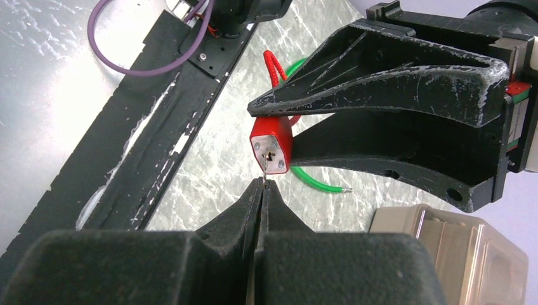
Could you work out how far sideways the hand must move to line up with the red lock at x=271, y=136?
0.4 cm to the right

Please report the distance between the lens and the red lock at x=271, y=136.
15.4 cm

